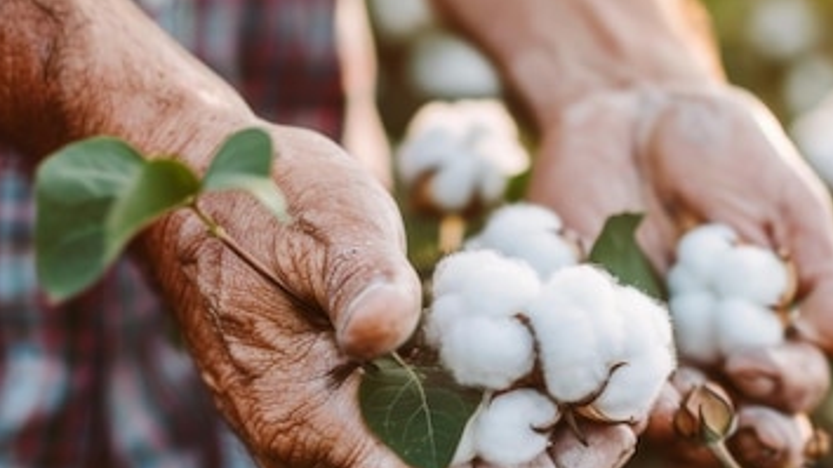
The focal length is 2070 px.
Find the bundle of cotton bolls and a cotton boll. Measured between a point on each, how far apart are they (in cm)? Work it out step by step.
Bundle of cotton bolls: at (542, 337), depth ≈ 57.5 cm
Cotton boll: at (577, 332), depth ≈ 57.0 cm
Gap across the image ≈ 1.0 cm
Depth gap = 57.5 - 57.0 = 0.5 cm
Distance = √(gap across the image² + depth gap²) = √(1.0² + 0.5²) = 1.1 cm
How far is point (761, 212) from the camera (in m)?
0.71
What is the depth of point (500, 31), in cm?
83.5
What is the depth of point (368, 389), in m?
0.58
